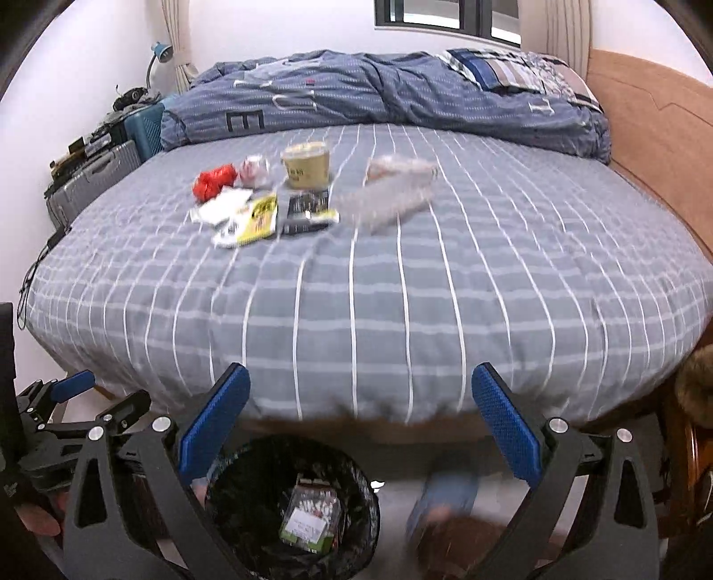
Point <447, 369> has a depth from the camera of 21.6 cm.
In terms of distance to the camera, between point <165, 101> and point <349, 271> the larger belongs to point <165, 101>.
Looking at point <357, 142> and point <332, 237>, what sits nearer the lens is point <332, 237>.
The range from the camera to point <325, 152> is 38.9 cm.
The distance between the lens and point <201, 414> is 6.9 cm.
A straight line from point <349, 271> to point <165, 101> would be 142.3 cm long.
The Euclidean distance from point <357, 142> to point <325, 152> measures 32.2 cm.
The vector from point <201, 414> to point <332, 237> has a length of 25.6 cm.
